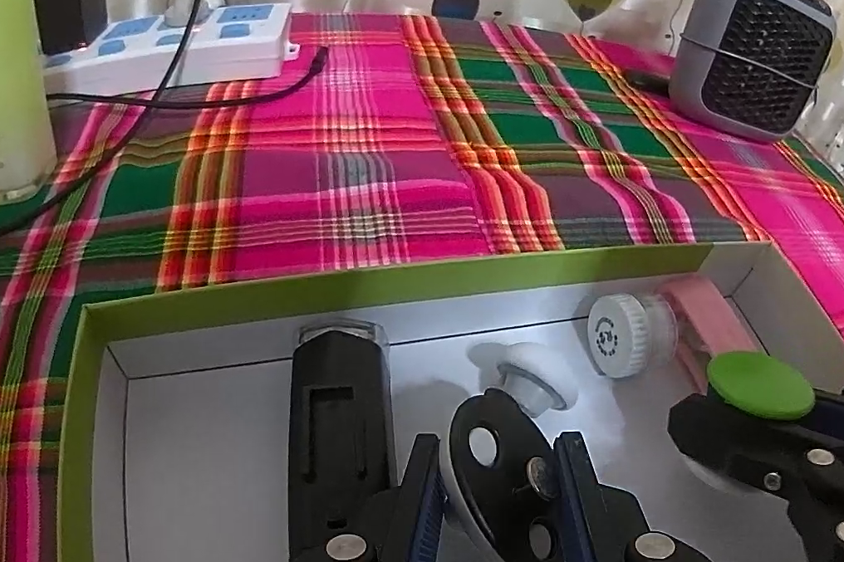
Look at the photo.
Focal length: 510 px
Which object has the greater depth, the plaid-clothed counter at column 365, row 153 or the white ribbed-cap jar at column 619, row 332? The plaid-clothed counter, by depth.
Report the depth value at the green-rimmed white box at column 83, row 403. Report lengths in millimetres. Looks like 93 millimetres.
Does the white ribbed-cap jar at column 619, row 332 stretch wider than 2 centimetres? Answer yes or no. yes
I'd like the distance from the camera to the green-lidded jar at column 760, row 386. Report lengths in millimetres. About 129 millimetres.
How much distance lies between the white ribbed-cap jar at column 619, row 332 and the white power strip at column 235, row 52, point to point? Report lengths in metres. My estimate is 0.253 metres.
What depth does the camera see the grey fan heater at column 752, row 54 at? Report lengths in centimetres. The camera is 28.7 centimetres from the grey fan heater at column 752, row 54.
